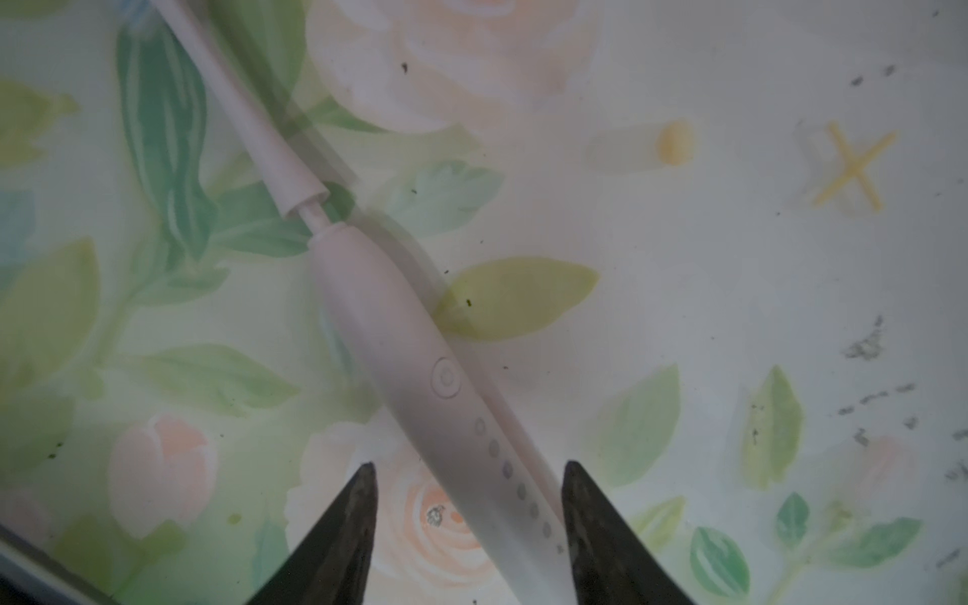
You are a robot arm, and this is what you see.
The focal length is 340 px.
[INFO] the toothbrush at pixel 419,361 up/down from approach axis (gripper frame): 0.029 m up
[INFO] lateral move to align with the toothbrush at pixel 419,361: 0.015 m left
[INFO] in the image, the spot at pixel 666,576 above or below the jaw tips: below
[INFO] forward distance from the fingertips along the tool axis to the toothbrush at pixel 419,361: 0.014 m
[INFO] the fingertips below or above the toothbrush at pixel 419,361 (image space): below
